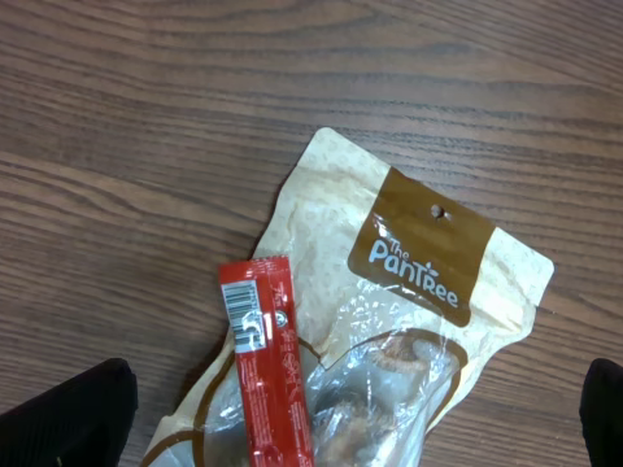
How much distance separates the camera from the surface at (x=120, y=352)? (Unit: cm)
22.3 cm.

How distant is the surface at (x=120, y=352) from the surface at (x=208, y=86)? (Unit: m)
0.143 m.

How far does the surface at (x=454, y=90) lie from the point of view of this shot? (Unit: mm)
227 mm.

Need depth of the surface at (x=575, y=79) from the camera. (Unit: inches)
9.0 in.

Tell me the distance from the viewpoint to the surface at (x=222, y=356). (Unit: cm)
21.0 cm.

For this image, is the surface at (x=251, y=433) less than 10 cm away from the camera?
No.

